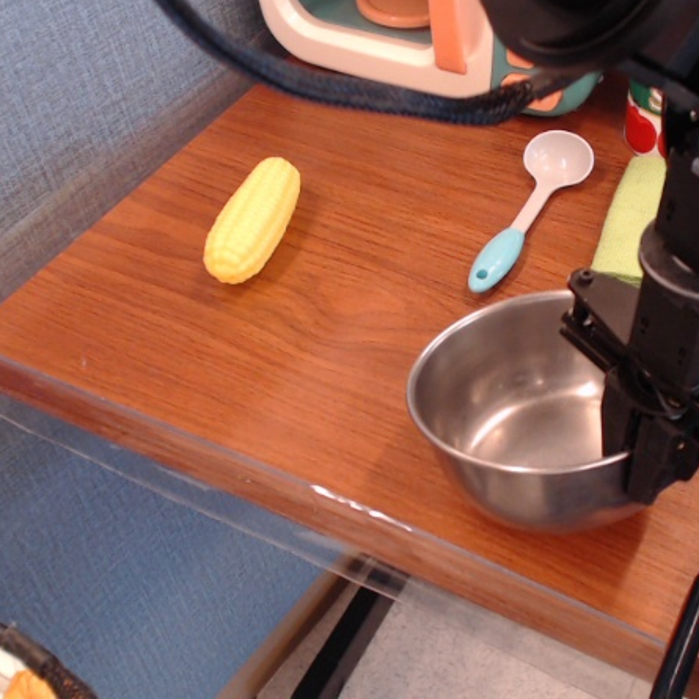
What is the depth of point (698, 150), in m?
0.255
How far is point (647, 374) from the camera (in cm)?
30.5
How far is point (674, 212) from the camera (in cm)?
26.8
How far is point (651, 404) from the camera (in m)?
0.327
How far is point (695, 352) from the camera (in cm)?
28.5
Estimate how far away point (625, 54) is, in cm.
19.0
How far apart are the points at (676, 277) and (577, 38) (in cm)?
11.2
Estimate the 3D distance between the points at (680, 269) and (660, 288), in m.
0.008
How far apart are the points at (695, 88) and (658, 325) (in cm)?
10.2
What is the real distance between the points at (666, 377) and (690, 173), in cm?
7.4
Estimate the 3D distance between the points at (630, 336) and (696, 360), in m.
0.028
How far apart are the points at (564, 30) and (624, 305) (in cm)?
16.6
